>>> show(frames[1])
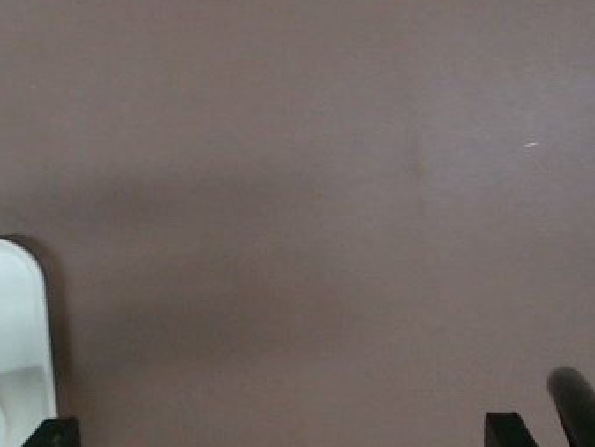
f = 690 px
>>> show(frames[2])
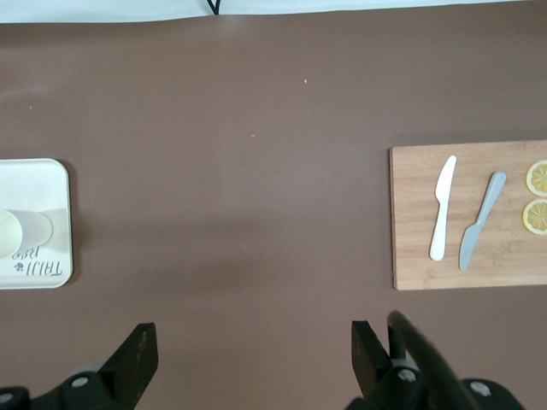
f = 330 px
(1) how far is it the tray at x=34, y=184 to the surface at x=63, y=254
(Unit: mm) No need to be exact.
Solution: 130mm
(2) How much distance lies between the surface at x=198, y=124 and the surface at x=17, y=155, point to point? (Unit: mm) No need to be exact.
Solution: 319mm
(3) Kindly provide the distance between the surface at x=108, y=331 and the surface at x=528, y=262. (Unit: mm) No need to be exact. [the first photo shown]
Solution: 272mm
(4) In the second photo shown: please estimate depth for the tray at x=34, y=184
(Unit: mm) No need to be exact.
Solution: 561mm
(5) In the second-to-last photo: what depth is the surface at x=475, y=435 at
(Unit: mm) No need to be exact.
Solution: 445mm
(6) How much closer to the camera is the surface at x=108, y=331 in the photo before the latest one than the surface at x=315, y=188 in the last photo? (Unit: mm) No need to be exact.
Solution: 109mm
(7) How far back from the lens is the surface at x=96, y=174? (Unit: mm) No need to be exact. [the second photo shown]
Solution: 562mm
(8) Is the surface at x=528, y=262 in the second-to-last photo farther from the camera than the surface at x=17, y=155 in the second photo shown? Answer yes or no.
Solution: no
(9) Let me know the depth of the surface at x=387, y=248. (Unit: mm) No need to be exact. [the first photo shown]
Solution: 437mm
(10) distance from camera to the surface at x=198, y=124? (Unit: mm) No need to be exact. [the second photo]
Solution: 556mm
